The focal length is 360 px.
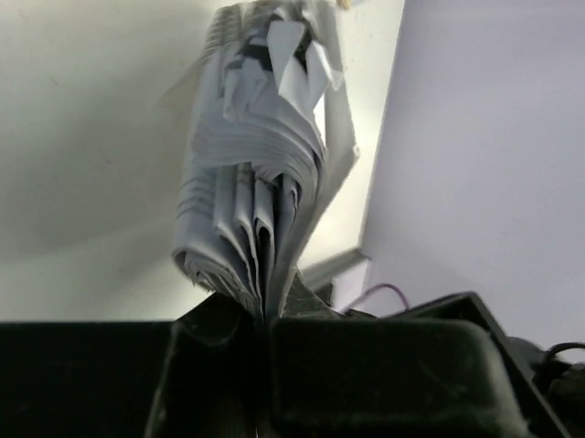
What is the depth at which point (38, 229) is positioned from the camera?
0.223 m

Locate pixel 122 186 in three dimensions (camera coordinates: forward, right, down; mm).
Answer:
(264, -121, -27)

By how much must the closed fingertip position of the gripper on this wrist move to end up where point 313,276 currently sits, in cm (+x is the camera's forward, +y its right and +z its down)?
(45.1, 5.3, 7.4)

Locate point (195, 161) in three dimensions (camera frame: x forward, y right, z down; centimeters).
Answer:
(10.4, -2.6, -1.8)

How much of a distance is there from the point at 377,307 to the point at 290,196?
788 mm

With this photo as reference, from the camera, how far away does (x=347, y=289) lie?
2.430 ft

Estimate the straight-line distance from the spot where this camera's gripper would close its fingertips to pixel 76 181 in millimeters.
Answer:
164

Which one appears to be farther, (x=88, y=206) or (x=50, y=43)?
(x=88, y=206)

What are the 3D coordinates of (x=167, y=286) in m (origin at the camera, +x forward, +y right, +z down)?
(0.325, -0.107, 0.059)

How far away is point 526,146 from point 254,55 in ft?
2.250

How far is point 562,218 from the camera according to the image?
0.614 metres

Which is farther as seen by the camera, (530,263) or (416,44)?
(416,44)

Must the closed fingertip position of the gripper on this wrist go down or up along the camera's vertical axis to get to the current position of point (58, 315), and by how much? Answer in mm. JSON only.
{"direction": "down", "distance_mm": 48}

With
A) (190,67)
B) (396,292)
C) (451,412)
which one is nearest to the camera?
(451,412)

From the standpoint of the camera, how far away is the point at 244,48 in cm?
10.8

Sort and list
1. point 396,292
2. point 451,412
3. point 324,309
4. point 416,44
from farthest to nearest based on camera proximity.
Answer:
point 396,292 > point 416,44 > point 324,309 > point 451,412

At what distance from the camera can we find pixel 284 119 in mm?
92

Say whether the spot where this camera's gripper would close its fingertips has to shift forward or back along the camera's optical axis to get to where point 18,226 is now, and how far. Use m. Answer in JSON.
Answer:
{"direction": "forward", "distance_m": 0.064}

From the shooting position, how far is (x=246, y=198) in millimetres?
94

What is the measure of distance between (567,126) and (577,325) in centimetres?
34.6

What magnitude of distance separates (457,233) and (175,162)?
0.599 m

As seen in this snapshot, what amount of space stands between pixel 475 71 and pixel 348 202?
0.338 metres

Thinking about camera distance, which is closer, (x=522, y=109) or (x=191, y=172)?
(x=191, y=172)

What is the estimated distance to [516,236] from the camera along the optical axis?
0.654 m

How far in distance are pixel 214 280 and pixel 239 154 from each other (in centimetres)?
3.5

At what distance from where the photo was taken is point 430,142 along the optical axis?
70.8 centimetres

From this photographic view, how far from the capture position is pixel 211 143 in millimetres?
100
